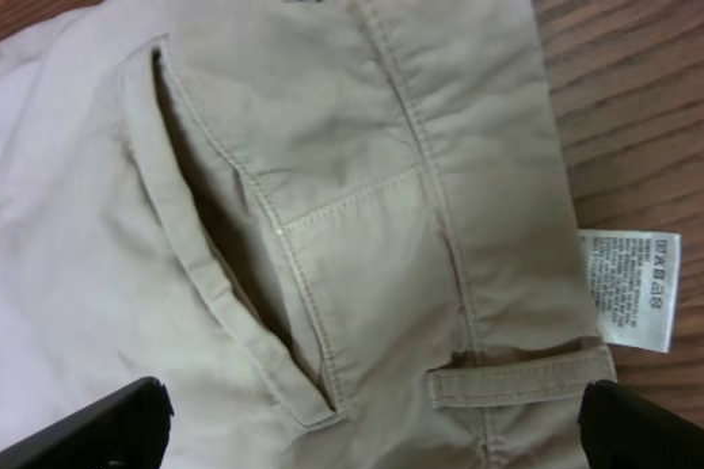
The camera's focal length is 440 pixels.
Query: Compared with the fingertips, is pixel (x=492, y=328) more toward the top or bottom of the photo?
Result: Top
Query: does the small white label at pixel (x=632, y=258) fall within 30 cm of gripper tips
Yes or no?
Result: Yes
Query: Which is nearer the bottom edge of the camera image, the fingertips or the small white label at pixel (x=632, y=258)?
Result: The fingertips
